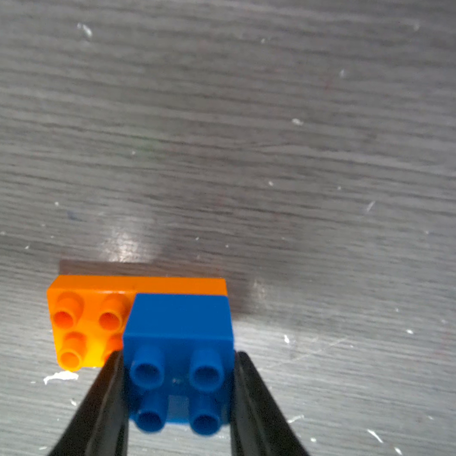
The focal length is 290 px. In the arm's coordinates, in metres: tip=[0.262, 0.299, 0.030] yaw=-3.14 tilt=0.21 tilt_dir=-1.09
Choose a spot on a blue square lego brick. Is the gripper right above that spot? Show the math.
Blue square lego brick: at (177, 328)
Where the gripper would land: (191, 364)
Error right in the picture ≈ -0.004 m
Error up in the picture ≈ 0.020 m
Picture right, in the arm's axes = (cos(yaw), sin(yaw)) = (cos(-3.14), sin(-3.14)) = (-1.000, -0.002)
Picture up, in the arm's axes = (-sin(yaw), cos(yaw)) = (0.002, -1.000)
Move = error right · picture right + error up · picture up = -0.004 · (-1.000, -0.002) + 0.020 · (0.002, -1.000) = (0.004, -0.020) m
Goal = tip + move = (0.262, 0.299) + (0.004, -0.020) = (0.266, 0.279) m
Distance to move = √(0.004² + (-0.020)²) = 0.02040 m
Lined up (within 0.02 m)? 0.02040 ≥ 0.02, so no
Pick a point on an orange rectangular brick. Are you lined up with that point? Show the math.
Orange rectangular brick: at (87, 320)
Where the gripper would land: (191, 364)
Error right in the picture ≈ -0.037 m
Error up in the picture ≈ 0.011 m
Picture right, in the arm's axes = (cos(yaw), sin(yaw)) = (cos(-3.14), sin(-3.14)) = (-1.000, -0.002)
Picture up, in the arm's axes = (-sin(yaw), cos(yaw)) = (0.002, -1.000)
Move = error right · picture right + error up · picture up = -0.037 · (-1.000, -0.002) + 0.011 · (0.002, -1.000) = (0.037, -0.011) m
Goal = tip + move = (0.262, 0.299) + (0.037, -0.011) = (0.299, 0.288) m
Distance to move = √(0.037² + (-0.011)²) = 0.039 m
Lined up (within 0.02 m)? 0.039 ≥ 0.02, so no
